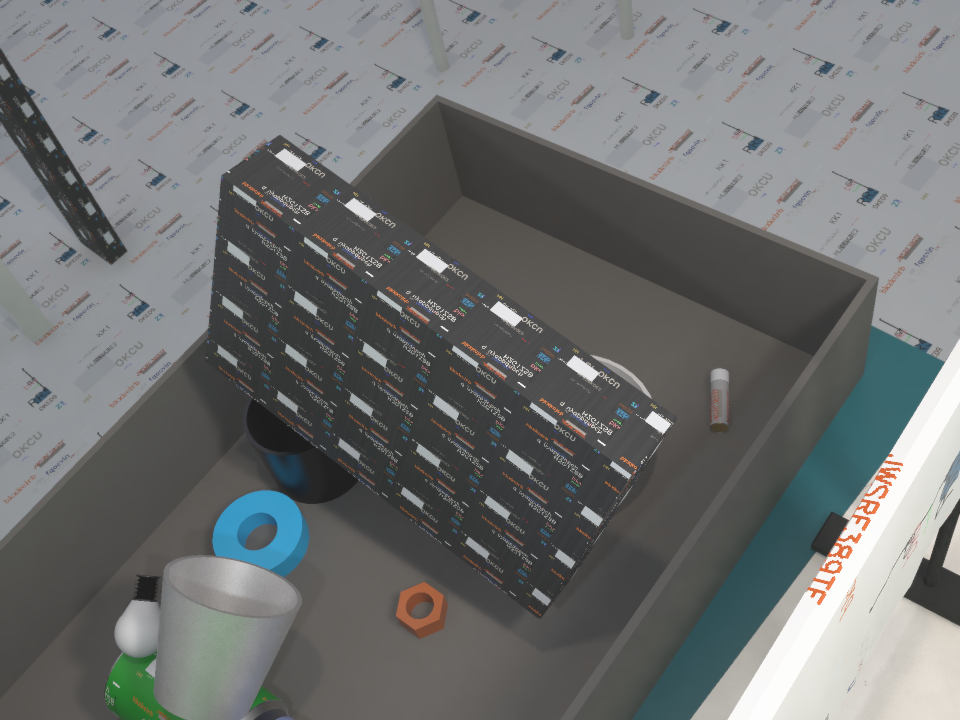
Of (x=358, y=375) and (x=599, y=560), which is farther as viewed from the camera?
(x=599, y=560)

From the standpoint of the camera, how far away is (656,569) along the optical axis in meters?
0.867

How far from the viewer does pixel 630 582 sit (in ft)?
2.838

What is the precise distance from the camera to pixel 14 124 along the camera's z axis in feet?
6.660

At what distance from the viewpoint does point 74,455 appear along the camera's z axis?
2.062 metres

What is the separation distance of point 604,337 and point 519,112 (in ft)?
4.742

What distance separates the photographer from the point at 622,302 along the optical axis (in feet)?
3.311

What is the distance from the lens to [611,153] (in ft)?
7.401

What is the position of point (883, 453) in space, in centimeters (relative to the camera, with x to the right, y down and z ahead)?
(29.9, 6.9, 89.3)

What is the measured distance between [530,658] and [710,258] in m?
0.335

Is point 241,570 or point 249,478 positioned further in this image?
point 249,478

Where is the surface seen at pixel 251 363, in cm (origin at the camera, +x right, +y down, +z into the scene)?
(-15.4, 0.2, 81.5)

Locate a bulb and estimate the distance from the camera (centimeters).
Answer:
[140, 621], 79.4 centimeters

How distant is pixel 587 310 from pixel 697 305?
0.298ft

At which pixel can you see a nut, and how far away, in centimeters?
(413, 600), 87.5 centimeters

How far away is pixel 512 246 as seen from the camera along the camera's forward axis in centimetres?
106.5

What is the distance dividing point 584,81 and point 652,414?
5.919ft

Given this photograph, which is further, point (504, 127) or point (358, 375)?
point (504, 127)

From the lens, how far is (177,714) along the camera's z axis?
74.2cm
